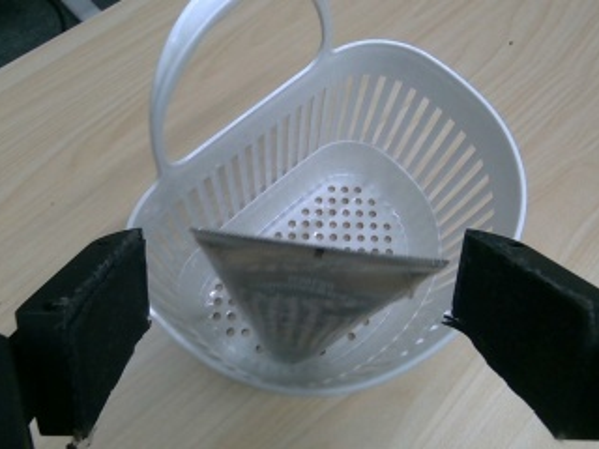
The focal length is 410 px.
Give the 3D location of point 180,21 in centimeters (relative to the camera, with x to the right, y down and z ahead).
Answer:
(-3.5, -6.0, 11.6)

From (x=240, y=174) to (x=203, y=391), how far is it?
0.390ft

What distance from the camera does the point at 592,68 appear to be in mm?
332

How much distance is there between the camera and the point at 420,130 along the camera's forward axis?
21.5 centimetres

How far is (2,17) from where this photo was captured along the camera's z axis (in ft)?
3.843

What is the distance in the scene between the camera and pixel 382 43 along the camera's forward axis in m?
0.188

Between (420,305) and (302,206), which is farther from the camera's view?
(302,206)

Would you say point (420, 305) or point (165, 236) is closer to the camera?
point (165, 236)

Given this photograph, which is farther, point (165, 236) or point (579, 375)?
point (165, 236)

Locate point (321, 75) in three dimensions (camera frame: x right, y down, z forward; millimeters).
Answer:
(9, -68, 188)

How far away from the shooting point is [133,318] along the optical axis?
0.288ft

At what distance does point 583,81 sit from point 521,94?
0.052 metres

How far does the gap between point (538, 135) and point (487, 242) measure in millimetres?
255

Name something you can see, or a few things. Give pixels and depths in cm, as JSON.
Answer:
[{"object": "basket", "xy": [470, 131], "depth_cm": 18.8}]

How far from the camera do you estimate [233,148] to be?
175mm

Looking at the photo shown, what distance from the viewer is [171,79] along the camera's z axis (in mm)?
120

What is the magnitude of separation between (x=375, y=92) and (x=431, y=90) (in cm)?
2.9

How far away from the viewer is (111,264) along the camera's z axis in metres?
0.078
